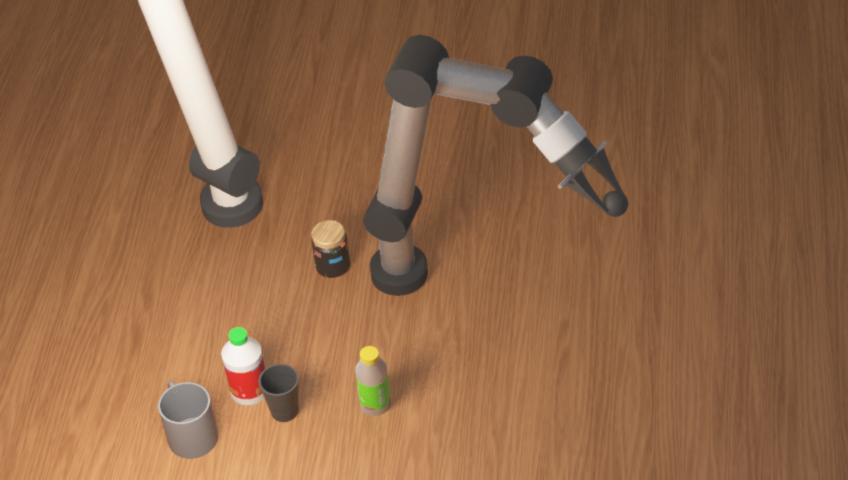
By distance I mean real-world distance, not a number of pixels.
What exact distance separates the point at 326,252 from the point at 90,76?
78.1 centimetres

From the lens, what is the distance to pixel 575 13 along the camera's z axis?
138.30 inches

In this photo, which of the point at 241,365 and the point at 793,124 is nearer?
the point at 241,365

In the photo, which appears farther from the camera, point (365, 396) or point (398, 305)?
point (398, 305)

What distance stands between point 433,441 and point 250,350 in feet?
1.110

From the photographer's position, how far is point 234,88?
341.3 cm

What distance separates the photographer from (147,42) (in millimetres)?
3526

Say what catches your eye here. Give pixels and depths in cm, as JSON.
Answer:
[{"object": "ball", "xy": [615, 203], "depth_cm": 269.8}, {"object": "jar", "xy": [330, 249], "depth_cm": 299.4}]

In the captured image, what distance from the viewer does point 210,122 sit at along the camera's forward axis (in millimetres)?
2960

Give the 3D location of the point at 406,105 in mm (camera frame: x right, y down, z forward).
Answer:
(-28, -212, 2658)

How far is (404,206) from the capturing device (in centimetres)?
287.4

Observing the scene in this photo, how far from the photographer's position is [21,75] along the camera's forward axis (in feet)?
11.407

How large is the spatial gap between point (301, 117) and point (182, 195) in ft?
0.978

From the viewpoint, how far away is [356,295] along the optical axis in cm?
302.0

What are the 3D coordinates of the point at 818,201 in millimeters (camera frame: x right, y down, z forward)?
(728, -71, 3113)

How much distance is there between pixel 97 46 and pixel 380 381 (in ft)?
3.800

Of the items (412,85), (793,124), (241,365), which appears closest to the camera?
(412,85)

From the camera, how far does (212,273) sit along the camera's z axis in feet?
10.090
